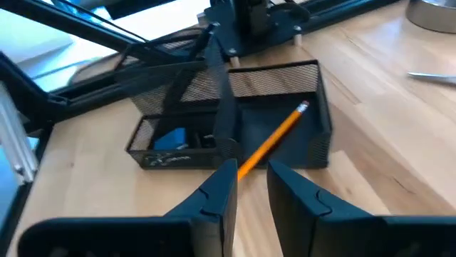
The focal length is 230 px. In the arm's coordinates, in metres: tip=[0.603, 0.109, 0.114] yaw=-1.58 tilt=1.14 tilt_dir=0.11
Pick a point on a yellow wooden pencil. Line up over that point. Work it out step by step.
Yellow wooden pencil: pixel (283, 128)
Going straight down, the gripper lands at: (278, 244)
Offset right in the image ≈ 0.022 m
Offset up in the image ≈ 0.114 m
Image right, in the arm's axes = (cos(yaw), sin(yaw)) = (cos(-1.58), sin(-1.58)) = (-0.009, -1.000)
Image up, in the arm's axes = (-sin(yaw), cos(yaw)) = (1.000, -0.009)
Move = offset right * image right + offset up * image up = 0.022 * (-0.009, -1.000) + 0.114 * (1.000, -0.009) = (0.114, -0.023) m
New position = tip + move = (0.603, 0.109) + (0.114, -0.023) = (0.717, 0.086) m
Distance to move = sqrt(0.114^2 + (-0.023)^2) = 0.116 m
Lined up before moving (within 0.02 m)? 0.116 >= 0.02, so no
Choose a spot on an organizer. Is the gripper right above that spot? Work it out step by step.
Organizer: pixel (230, 106)
Going straight down, the gripper lands at: (278, 244)
Offset right in the image ≈ -0.033 m
Offset up in the image ≈ 0.139 m
Image right, in the arm's axes = (cos(yaw), sin(yaw)) = (cos(-1.58), sin(-1.58)) = (-0.009, -1.000)
Image up, in the arm's axes = (-sin(yaw), cos(yaw)) = (1.000, -0.009)
Move = offset right * image right + offset up * image up = -0.033 * (-0.009, -1.000) + 0.139 * (1.000, -0.009) = (0.139, 0.032) m
New position = tip + move = (0.603, 0.109) + (0.139, 0.032) = (0.742, 0.141) m
Distance to move = sqrt(0.139^2 + 0.032^2) = 0.143 m
Lined up (within 0.02 m)? 0.143 >= 0.02, so no
